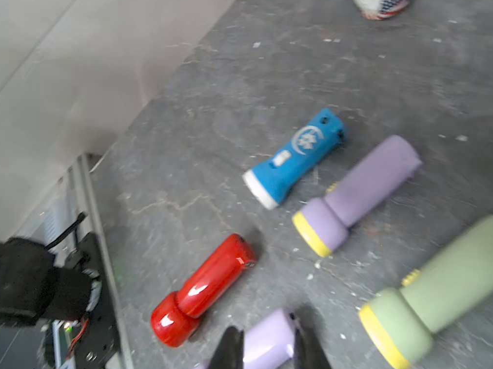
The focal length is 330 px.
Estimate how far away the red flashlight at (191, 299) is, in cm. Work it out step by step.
Real size ≈ 12.6 cm
Edges: (158, 337), (245, 241)
Apparent size = sqrt((245 - 158)^2 + (337 - 241)^2) = 130 px
Depth = focal length * real size / apparent size = 330 * 12.6 / 130 = 32.0 cm
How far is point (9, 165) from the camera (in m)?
0.624
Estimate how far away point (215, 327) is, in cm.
34.7
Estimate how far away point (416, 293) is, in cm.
23.0
